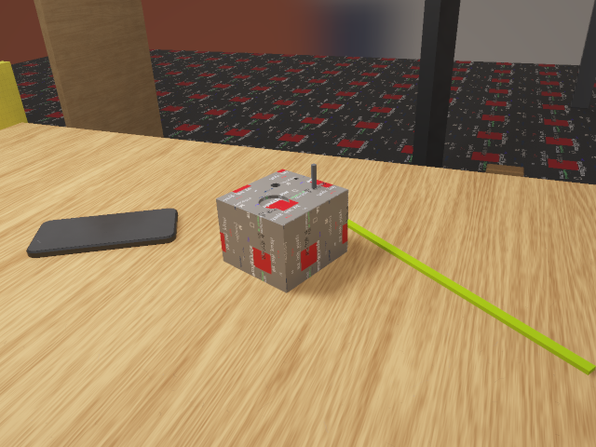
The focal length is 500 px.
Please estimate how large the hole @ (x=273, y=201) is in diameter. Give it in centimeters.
2.8

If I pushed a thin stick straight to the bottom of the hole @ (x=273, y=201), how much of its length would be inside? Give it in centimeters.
0.3

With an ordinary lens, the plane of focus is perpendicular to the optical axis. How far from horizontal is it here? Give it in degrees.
62

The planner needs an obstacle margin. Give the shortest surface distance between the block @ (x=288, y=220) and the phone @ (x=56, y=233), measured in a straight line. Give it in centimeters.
7.1

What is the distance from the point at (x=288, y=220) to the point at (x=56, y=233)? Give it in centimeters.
27.8

